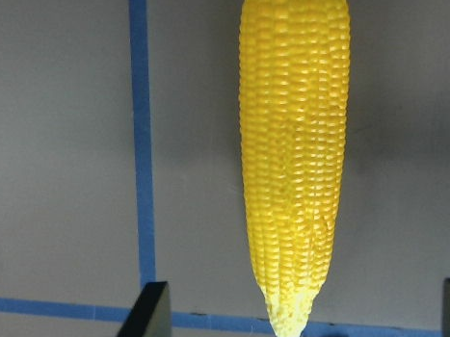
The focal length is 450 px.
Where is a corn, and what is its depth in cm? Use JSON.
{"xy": [294, 30], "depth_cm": 18.9}
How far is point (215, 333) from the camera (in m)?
0.265
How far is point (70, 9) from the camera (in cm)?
24.0
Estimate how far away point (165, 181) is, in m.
0.251
